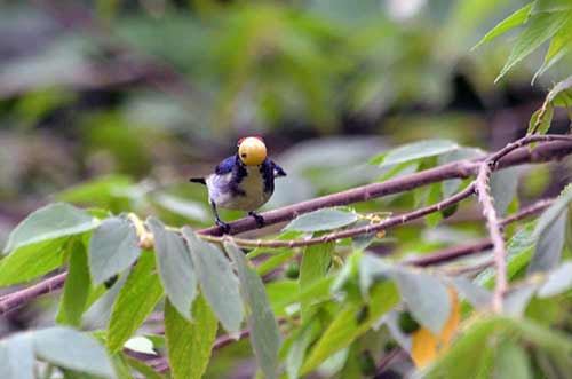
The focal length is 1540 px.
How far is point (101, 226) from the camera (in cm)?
86.4
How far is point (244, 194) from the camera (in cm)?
109.6
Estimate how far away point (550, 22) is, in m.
0.907
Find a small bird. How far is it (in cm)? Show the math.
Position in the image: (243, 181)
Opposite edges: (215, 221), (265, 145)
Span in the image = sqrt((265 - 215)^2 + (221 - 145)^2) = 91 px
Actual span ≈ 6.5 cm
Depth = focal length * actual span / span in the image = 1540 * 6.5 / 91 = 110.0 cm
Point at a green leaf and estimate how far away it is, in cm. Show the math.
Position in the image: (216, 282)
Opposite edges: (188, 227), (237, 336)
Span in the image = sqrt((237 - 188)^2 + (336 - 227)^2) = 120 px
Actual span ≈ 6.5 cm
Depth = focal length * actual span / span in the image = 1540 * 6.5 / 120 = 83.4 cm
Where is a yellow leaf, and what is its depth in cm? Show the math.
Position in the image: (434, 341)
Opposite edges: (415, 365), (458, 298)
Span in the image = sqrt((458 - 415)^2 + (365 - 298)^2) = 80 px
Actual span ≈ 4.1 cm
Depth = focal length * actual span / span in the image = 1540 * 4.1 / 80 = 78.9 cm
